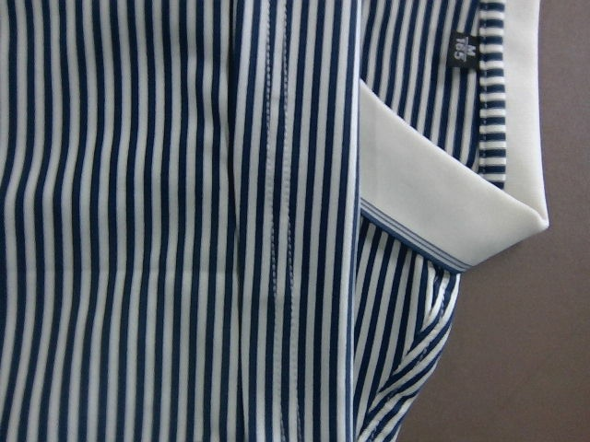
1. What would you say the width of the small dark label @ [464, 45] is?
1.3 centimeters
2. How much distance separates the camera from the polo shirt @ [254, 191]?
15.8 centimeters
3. What's the distance from my viewpoint to the small dark label @ [464, 45]?
17.4 centimeters
